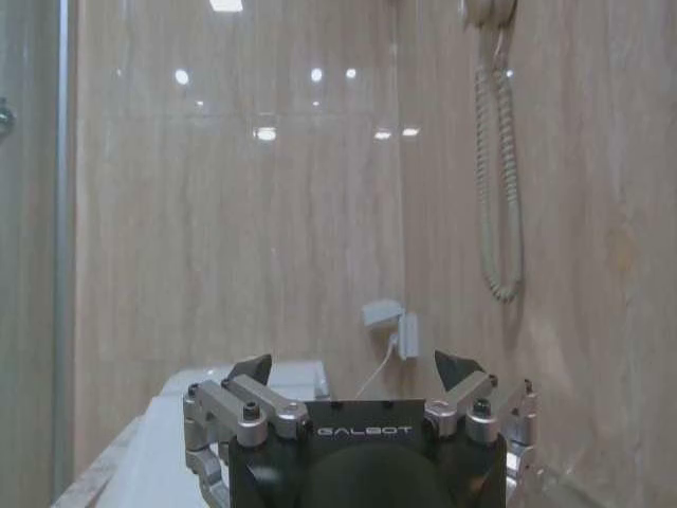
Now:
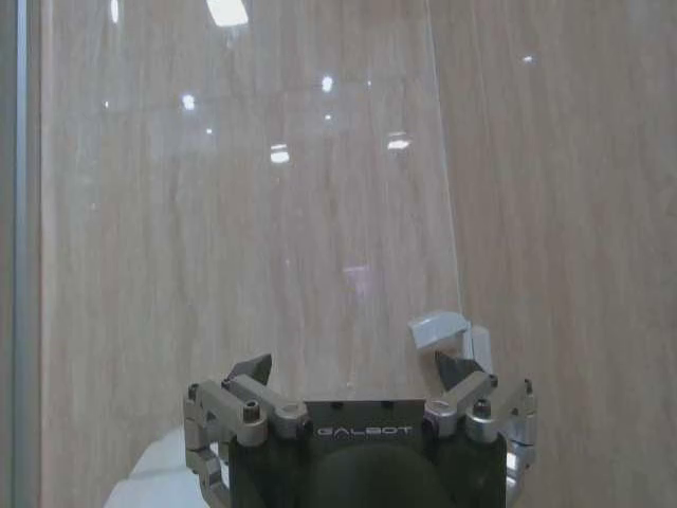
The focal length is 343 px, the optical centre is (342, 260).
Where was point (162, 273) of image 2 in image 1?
[174, 251]
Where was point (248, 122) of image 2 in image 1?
[247, 136]
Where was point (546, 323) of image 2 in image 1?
[437, 315]
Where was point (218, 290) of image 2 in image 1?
[218, 268]
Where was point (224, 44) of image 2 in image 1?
[230, 69]
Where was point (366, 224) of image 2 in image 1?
[336, 228]
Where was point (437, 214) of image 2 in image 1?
[390, 226]
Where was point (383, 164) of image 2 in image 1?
[352, 182]
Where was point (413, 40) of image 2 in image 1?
[382, 85]
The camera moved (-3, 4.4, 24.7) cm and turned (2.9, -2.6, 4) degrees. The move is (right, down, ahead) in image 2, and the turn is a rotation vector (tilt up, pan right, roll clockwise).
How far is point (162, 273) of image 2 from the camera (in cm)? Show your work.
Match in image 1: (174, 251)
Lens distortion: small
Corrected for the turn = (174, 251) rotated by (-2.9, 2.6, -4) degrees = (193, 279)
Disparity in x = 193 - 162 = 31 px
Pixels from centre = 193 - 342 = -149 px
Depth = (focal length * move right - pixels from centre * move ahead) / disparity = (343 * (-3) - (-149) * 24.7) / 31 = (-1029 - (-3680.3)) / 31 = 2651.3 / 31 = 85.5 cm
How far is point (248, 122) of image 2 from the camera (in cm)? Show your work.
Match in image 1: (247, 136)
Lens distortion: small, but non-square pixels can throw off triangulation
Estimated depth: about 88.2 cm
